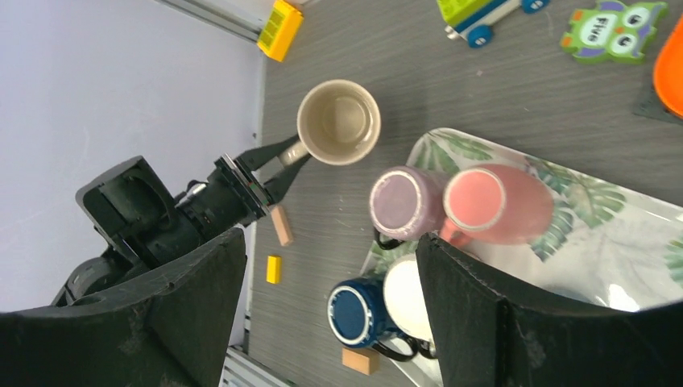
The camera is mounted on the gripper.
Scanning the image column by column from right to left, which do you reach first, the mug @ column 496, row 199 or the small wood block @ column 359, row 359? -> The mug
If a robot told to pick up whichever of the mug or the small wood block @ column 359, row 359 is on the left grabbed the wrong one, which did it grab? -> The mug
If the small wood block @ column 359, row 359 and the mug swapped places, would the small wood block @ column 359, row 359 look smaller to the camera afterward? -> No
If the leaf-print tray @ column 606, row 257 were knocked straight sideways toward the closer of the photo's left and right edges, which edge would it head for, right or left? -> Right
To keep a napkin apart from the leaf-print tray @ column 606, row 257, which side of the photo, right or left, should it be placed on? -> Left
